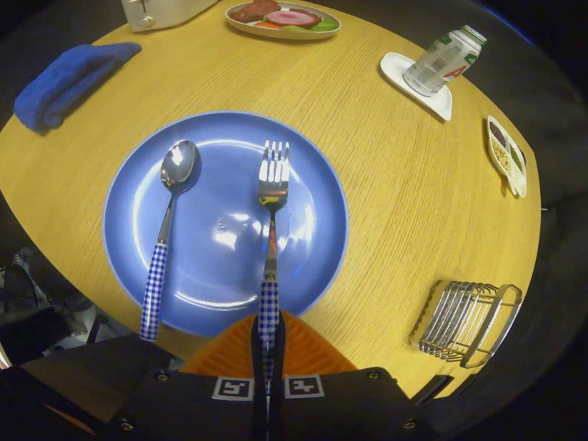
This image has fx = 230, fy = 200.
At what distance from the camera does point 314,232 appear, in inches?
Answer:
Close to 8.0 in.
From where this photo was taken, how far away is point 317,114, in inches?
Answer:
Approximately 9.4 in.
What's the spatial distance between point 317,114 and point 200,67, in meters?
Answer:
About 0.171 m, straight-line.
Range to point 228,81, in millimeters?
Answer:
Roughly 226 mm from the viewpoint.
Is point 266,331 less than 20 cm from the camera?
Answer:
yes
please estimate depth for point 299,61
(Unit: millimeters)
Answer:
Roughly 247 mm.
